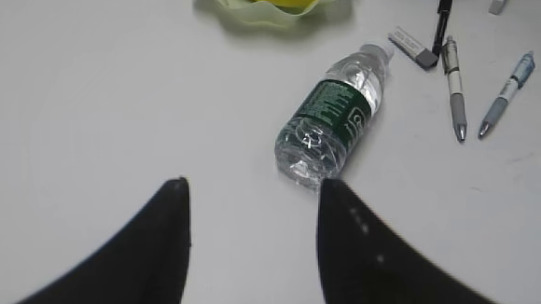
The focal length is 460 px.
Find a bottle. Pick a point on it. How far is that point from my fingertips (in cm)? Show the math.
Where the fingertips would meet: at (251, 208), depth ≈ 12.0 cm
Bottle: at (315, 142), depth ≈ 37.0 cm
Forward = object depth - fingertip depth = 37.0 - 12.0 = 25.0 cm
Right of the fingertips ≈ 5.7 cm
Down from the fingertips ≈ 1.2 cm
Distance = √(forward² + right² + down²) = √(25.0² + 5.7² + 1.2²) = 25.7 cm
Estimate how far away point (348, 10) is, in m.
0.571
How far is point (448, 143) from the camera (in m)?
0.433
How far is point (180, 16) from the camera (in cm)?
56.9
